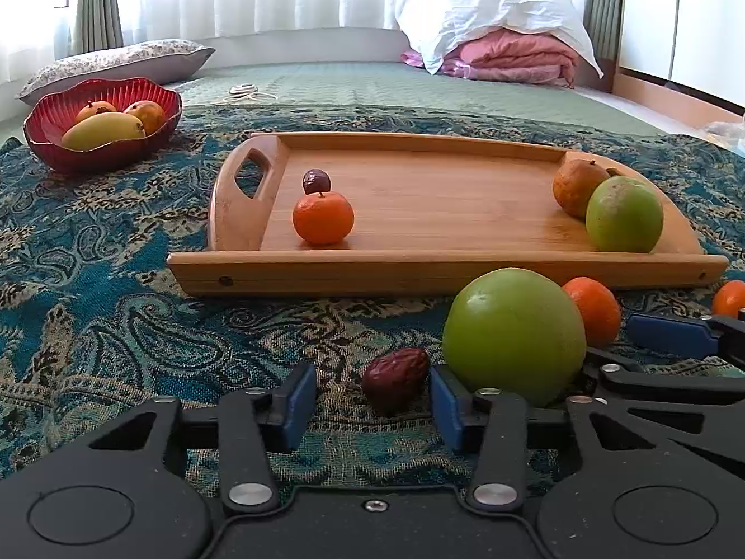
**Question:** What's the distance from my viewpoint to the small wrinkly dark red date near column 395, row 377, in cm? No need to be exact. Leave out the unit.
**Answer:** 15

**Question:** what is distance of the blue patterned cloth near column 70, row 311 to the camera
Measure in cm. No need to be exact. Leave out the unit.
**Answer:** 18

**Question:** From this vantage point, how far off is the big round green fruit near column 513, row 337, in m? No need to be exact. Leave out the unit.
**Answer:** 0.14

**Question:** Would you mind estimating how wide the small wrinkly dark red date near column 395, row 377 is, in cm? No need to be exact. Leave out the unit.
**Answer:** 3

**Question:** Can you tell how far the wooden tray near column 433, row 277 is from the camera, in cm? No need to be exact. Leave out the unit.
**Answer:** 22

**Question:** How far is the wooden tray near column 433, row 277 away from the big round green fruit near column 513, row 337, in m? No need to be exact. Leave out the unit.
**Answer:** 0.08

